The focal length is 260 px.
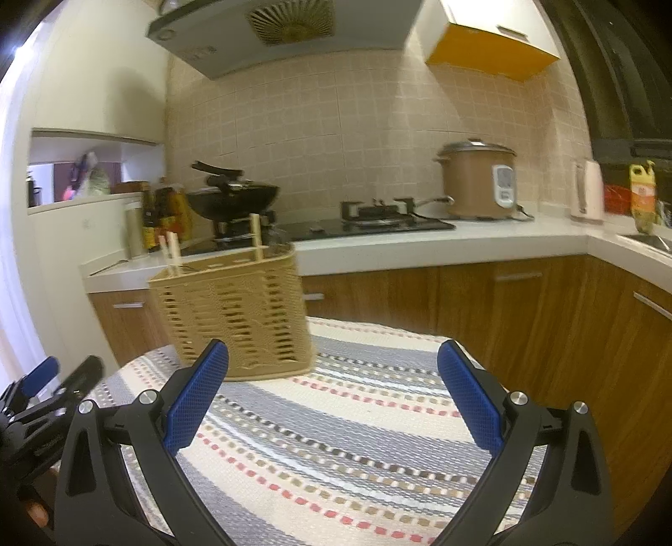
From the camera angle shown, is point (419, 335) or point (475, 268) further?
point (475, 268)

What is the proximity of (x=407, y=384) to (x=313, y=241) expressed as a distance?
35.4cm

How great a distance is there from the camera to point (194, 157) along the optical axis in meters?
0.968

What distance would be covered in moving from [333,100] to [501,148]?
0.672 m

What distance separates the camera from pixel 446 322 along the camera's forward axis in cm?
51.2

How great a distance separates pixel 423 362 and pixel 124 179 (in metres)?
1.541

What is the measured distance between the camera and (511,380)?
55.8 cm

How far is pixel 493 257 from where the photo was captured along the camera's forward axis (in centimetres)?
44.8

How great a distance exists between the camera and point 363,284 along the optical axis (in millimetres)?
490

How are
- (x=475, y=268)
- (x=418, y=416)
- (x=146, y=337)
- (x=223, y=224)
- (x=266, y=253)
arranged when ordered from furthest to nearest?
(x=223, y=224) → (x=146, y=337) → (x=475, y=268) → (x=266, y=253) → (x=418, y=416)

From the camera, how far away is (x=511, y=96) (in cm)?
79.1

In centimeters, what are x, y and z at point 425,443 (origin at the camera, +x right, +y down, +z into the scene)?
(7.6, 14.4, 17.4)

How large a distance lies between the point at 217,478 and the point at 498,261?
574 mm

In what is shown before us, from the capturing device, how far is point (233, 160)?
972mm

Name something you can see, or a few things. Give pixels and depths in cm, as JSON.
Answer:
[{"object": "basket", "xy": [240, 311], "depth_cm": 26.0}, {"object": "cloth", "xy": [356, 420], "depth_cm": 21.4}]

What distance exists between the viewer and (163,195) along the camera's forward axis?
84.8cm

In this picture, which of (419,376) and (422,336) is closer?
(419,376)

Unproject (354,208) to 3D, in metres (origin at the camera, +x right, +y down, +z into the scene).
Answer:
(0.059, -0.195, 0.772)
